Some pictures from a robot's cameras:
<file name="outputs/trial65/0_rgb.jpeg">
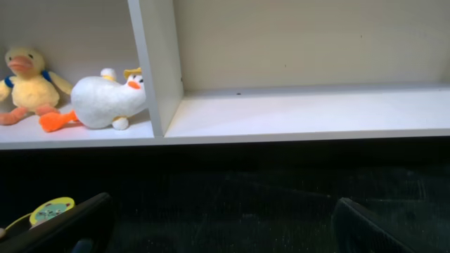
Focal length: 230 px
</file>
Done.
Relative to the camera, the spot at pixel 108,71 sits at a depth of 337 millimeters.
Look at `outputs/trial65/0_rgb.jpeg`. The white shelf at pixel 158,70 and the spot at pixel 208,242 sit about 223 millimeters from each other.
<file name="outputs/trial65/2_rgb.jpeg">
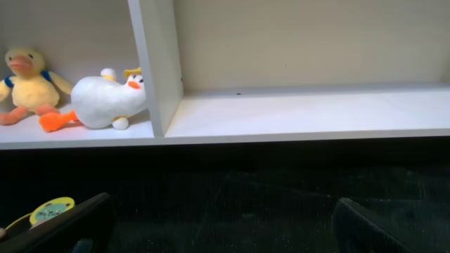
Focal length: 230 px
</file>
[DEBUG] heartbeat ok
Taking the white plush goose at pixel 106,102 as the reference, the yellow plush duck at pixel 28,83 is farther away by 64 millimeters.
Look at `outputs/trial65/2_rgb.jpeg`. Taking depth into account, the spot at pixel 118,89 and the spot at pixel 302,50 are 333 millimeters apart.
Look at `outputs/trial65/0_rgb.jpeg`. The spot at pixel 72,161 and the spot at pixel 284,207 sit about 387 millimeters from each other.
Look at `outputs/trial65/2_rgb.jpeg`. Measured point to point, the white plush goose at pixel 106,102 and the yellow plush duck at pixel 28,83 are 179 millimeters apart.
